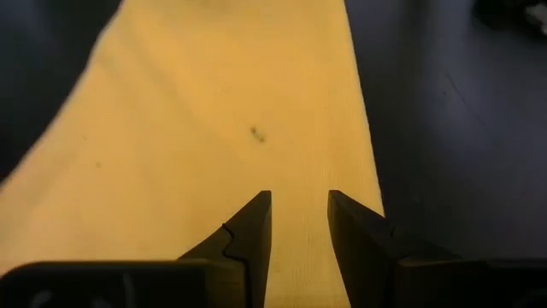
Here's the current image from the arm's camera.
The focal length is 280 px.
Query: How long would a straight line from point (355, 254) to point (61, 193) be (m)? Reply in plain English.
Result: The Euclidean distance from point (355, 254) to point (61, 193) measures 0.155 metres.
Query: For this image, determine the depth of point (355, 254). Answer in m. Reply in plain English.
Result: The z-distance from the camera to point (355, 254) is 0.079 metres.
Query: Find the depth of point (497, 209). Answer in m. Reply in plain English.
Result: The camera sees point (497, 209) at a depth of 0.159 metres.
